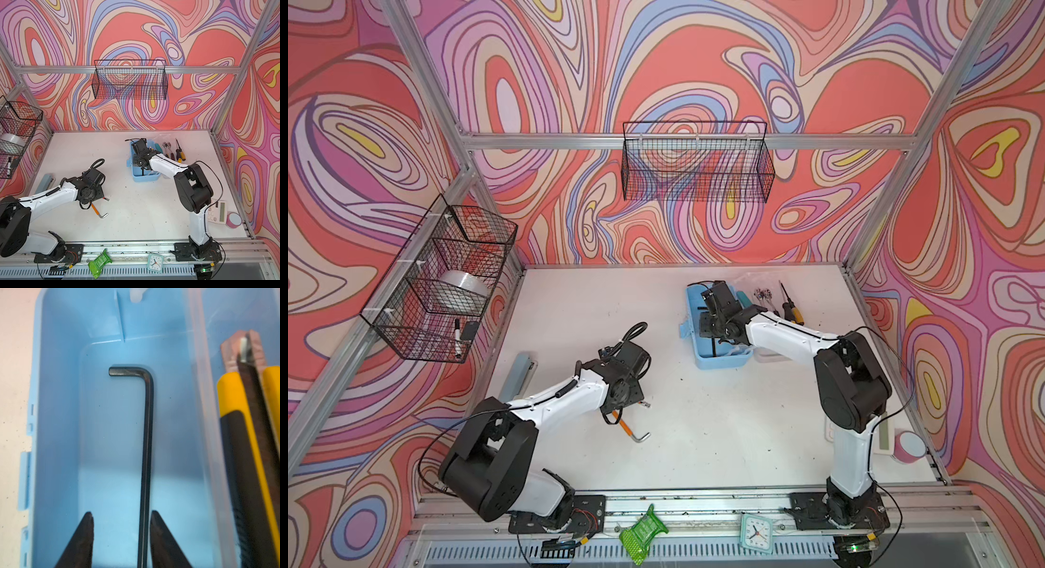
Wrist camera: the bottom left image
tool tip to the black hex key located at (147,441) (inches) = 3.3
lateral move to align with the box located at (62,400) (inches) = left by 1.7
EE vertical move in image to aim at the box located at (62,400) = up
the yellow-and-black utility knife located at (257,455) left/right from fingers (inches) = right by 2.4
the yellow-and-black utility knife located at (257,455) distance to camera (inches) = 2.9
